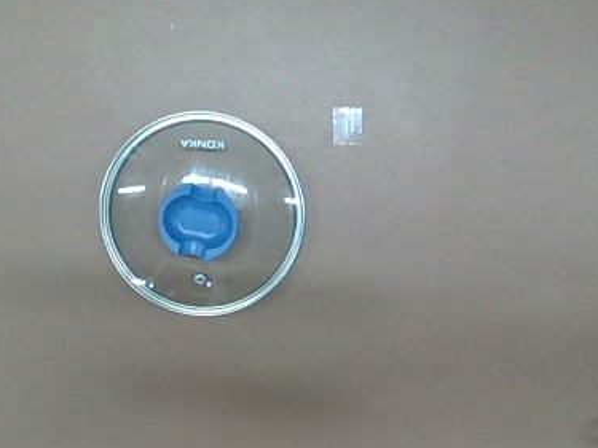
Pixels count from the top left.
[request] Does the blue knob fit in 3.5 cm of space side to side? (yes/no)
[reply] No
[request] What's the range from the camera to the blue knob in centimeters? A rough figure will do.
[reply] The blue knob sits about 47 cm away.
